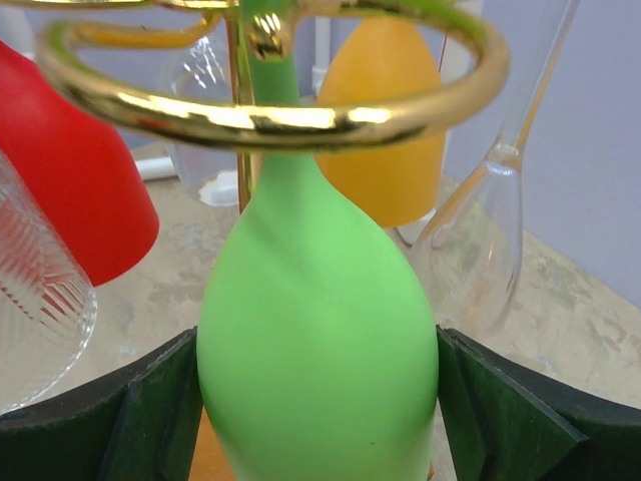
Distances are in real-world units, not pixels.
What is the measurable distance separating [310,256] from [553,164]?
1.522ft

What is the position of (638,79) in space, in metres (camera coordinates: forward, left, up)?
(0.378, -0.282, 0.143)

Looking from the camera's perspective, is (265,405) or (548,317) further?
(548,317)

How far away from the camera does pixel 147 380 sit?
3.63 inches

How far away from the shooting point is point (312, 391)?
97 mm

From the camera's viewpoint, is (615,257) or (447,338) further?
(615,257)

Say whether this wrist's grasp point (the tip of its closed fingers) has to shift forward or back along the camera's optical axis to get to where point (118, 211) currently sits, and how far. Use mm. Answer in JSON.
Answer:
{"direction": "forward", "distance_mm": 75}

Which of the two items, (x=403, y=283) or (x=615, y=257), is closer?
(x=403, y=283)

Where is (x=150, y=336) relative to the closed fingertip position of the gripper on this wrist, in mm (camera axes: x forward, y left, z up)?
(262, 161, -62)

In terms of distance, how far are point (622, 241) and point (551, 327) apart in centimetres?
11.8

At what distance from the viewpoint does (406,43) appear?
22.7 cm

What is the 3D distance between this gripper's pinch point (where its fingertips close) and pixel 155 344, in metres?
0.307

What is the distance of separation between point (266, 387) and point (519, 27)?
0.486 m

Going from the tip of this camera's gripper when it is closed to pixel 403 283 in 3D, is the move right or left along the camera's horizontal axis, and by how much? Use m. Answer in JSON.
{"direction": "right", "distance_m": 0.020}

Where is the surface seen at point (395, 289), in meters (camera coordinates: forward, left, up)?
(0.105, -0.018, -0.012)

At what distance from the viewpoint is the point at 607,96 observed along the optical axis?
0.403 meters

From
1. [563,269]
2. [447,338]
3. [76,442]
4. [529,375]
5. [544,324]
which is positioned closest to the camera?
[76,442]

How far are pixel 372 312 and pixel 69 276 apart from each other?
0.113 meters

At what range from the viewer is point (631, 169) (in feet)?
1.341

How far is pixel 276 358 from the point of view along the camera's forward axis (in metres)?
0.097

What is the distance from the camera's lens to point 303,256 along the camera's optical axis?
96 millimetres

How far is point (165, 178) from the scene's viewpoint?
579 mm

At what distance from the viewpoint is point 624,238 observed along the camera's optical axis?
0.435 m

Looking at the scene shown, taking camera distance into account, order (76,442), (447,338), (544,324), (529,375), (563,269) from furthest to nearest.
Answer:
(563,269) → (544,324) → (447,338) → (529,375) → (76,442)

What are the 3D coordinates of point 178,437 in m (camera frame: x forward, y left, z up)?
(0.109, 0.036, -0.050)

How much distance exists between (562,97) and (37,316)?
1.584 feet

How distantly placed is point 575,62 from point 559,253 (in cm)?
20.7
